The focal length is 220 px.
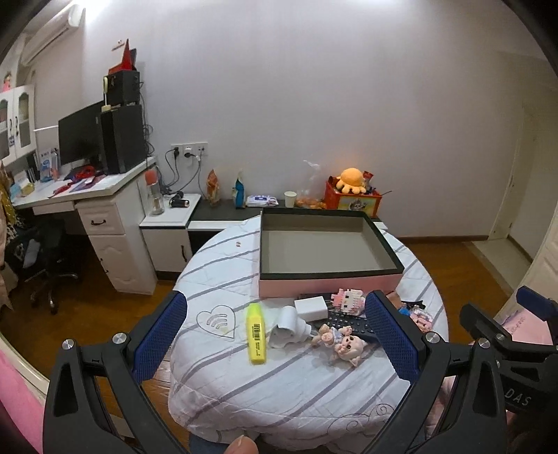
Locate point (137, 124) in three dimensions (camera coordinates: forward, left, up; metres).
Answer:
(0.961, 0.792, 0.611)

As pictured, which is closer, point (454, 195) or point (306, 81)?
point (306, 81)

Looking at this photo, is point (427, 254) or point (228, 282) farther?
point (427, 254)

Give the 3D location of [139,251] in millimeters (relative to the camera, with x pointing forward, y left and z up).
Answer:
(1039, 758, -123)

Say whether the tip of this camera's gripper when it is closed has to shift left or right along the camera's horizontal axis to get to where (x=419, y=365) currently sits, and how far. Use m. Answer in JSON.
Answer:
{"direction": "right", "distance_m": 0.053}

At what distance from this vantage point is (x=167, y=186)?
131.5cm

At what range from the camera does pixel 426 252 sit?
5.369 ft

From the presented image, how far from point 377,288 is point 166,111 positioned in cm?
138.5

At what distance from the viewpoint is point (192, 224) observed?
1.128 metres

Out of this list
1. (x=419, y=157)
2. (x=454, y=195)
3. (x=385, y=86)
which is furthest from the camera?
(x=454, y=195)

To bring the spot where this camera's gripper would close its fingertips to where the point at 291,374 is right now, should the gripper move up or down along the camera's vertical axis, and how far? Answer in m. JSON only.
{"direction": "down", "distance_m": 0.165}

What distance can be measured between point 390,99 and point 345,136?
17.35 inches

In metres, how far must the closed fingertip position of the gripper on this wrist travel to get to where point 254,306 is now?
0.229

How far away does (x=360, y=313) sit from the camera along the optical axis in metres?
0.340

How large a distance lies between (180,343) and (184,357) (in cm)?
2.5

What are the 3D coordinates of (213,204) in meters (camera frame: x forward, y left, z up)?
(1.316, 0.382, 0.162)

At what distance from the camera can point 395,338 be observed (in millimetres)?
71

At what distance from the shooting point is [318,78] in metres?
1.016

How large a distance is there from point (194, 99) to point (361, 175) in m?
1.104

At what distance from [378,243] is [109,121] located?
1.265 metres

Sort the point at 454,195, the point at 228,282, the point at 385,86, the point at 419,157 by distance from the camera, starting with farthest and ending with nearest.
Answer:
the point at 454,195 > the point at 419,157 > the point at 385,86 > the point at 228,282

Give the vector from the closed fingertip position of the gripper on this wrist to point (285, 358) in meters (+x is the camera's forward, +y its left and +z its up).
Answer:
(0.140, -0.017, -0.150)

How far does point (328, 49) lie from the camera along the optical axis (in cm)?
89.9

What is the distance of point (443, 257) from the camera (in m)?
1.576

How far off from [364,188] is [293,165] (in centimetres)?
48.5

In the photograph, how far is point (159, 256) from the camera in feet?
3.828

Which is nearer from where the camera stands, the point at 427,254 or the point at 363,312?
the point at 363,312
